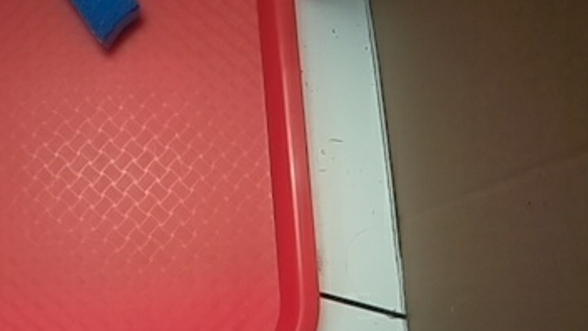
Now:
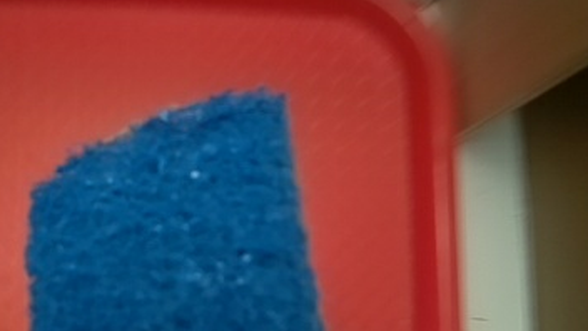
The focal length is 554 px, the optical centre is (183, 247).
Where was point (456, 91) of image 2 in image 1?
out of view
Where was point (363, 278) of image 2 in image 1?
[220, 111]
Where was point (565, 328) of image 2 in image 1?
[403, 135]
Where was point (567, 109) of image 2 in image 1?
out of view
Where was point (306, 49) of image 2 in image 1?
out of view
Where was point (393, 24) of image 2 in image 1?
out of view
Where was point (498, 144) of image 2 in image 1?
out of view
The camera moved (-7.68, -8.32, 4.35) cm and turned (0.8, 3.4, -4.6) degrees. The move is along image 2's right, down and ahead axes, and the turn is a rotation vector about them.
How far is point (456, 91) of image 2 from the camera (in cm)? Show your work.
Match in image 1: out of view, so can't triangulate
Estimated depth ≈ 26.5 cm
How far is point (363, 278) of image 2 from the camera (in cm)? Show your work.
Match in image 1: (220, 111)
Lens distortion: small
Corrected for the turn = (220, 111) rotated by (-0.8, -3.4, 4.6) degrees = (197, 122)
Parallax in x = 197 - 363 = -166 px
Pixels from centre = 197 - 183 = 14 px
Depth = (focal length × move right - pixels from centre × move ahead) / parallax = (554 × (-7.68) - 14 × 4.35) / (-166) = (-4254.72 - 60.9) / (-166) = -4315.62 / (-166) = 26.0 cm
